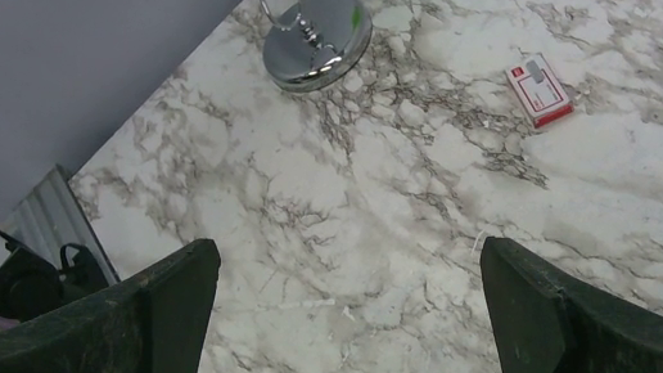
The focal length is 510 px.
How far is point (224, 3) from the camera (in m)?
0.779
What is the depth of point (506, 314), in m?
0.124
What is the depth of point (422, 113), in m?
0.527
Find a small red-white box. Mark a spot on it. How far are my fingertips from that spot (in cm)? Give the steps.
Where the fingertips would meet: at (349, 246), depth ≈ 14.9 cm
Small red-white box: at (545, 100), depth ≈ 45.9 cm
Ahead = object depth − fingertip depth = 45.9 − 14.9 = 31.0 cm
Right of the fingertips ≈ 16.4 cm
Down from the fingertips ≈ -9.3 cm
Distance = √(ahead² + right² + down²) = √(31.0² + 16.4² + (-9.3)²) = 36.3 cm
